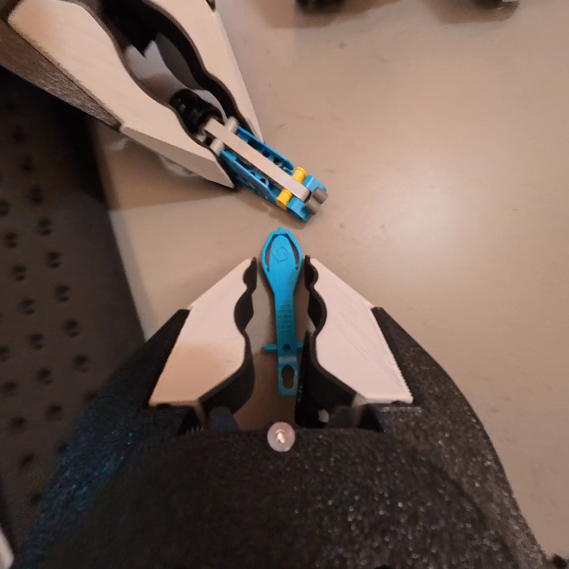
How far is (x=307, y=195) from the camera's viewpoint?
0.144 metres

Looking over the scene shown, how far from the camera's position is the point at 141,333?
0.154 metres

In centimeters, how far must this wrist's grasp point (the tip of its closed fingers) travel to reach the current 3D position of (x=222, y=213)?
5.3

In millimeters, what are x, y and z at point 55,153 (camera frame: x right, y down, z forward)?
(-144, -82, 150)

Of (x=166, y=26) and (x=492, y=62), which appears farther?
(x=492, y=62)

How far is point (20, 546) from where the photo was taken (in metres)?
0.132

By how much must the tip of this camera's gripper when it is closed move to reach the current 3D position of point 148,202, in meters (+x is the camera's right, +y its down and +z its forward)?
(-0.093, -0.041, 0.012)

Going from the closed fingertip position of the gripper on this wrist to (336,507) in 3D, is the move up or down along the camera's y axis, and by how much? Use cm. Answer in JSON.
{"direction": "down", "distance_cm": 5.4}

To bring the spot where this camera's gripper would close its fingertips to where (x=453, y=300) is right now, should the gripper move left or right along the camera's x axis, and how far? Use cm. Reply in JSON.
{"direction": "right", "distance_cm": 10.7}

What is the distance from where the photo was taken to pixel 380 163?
158 mm

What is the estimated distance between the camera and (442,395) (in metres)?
0.063

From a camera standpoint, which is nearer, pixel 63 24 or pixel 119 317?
pixel 63 24

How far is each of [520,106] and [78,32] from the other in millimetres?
243

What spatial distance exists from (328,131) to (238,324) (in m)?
0.146

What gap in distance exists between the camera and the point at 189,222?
162 mm

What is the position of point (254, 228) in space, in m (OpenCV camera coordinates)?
(-0.020, -0.038, 0.160)

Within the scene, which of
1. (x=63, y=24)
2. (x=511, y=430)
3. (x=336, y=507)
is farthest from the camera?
(x=511, y=430)

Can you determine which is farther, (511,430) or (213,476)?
(511,430)

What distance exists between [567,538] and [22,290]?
1.153 feet

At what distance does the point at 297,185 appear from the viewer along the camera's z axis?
5.59 inches

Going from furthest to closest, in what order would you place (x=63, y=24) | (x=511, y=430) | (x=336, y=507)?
(x=511, y=430)
(x=63, y=24)
(x=336, y=507)

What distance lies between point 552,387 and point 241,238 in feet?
0.697

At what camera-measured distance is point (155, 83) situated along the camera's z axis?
0.557 ft

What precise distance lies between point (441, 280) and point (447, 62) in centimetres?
14.6

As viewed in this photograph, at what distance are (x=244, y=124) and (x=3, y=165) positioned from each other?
6.05 inches

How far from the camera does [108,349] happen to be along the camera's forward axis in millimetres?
140

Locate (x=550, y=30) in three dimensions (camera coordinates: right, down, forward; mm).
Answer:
(175, -167, 157)
